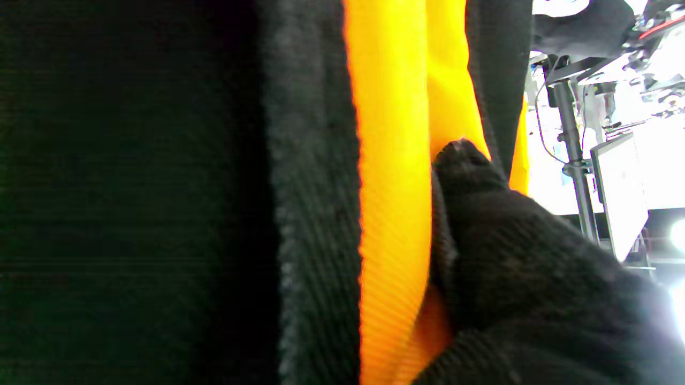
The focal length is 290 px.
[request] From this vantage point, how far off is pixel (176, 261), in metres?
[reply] Roughly 0.071 metres.
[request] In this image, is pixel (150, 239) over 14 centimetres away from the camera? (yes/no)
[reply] no
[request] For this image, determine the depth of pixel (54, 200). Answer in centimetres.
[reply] It's about 6.8 centimetres away.
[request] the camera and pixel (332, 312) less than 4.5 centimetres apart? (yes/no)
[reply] no
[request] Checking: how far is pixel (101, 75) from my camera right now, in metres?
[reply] That's 0.072 metres.
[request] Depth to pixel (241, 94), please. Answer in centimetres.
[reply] Somewhere near 7.4 centimetres.
